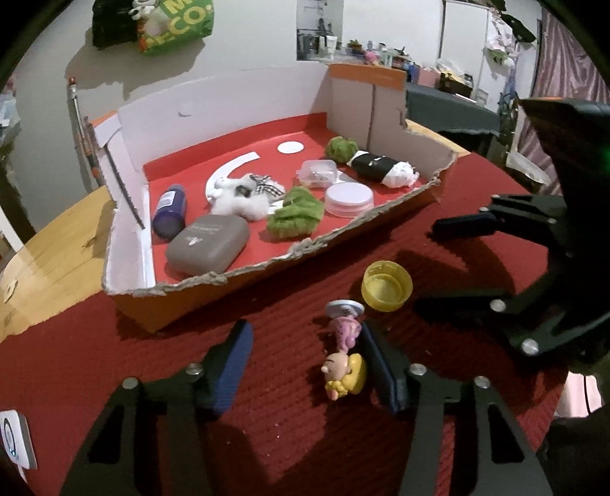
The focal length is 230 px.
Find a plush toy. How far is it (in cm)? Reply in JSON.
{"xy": [299, 216], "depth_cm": 14.3}
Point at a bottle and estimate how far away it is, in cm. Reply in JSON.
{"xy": [168, 221], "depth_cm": 14.9}
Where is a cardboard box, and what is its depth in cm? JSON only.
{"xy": [214, 116], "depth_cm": 21.8}
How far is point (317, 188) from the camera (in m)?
0.203
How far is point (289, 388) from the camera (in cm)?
10.4
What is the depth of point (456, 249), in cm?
16.2
